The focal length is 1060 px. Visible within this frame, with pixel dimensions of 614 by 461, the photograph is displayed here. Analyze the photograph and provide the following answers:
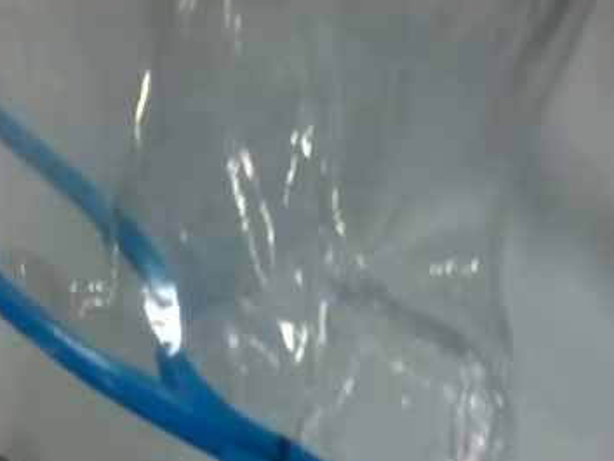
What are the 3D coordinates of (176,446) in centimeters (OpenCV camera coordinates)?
(-4.1, 6.7, 32.9)

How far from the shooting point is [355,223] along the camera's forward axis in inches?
9.62

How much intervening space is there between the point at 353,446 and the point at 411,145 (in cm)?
6.9

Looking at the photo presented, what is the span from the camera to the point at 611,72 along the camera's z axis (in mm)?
179

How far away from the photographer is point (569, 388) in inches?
7.33

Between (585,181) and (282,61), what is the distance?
111 millimetres

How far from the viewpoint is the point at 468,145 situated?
0.21 m

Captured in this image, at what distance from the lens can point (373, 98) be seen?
0.24 m

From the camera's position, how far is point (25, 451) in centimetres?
46.6

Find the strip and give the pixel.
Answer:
(136, 378)

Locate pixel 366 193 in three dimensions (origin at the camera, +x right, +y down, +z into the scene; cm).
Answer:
(1.3, -0.8, 24.1)

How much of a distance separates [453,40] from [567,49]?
3.4 centimetres

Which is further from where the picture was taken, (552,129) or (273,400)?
(273,400)

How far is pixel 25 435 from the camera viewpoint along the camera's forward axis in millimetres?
466

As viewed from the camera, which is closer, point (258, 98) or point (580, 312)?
point (580, 312)

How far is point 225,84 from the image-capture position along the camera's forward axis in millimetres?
298

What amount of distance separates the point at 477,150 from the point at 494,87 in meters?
0.01
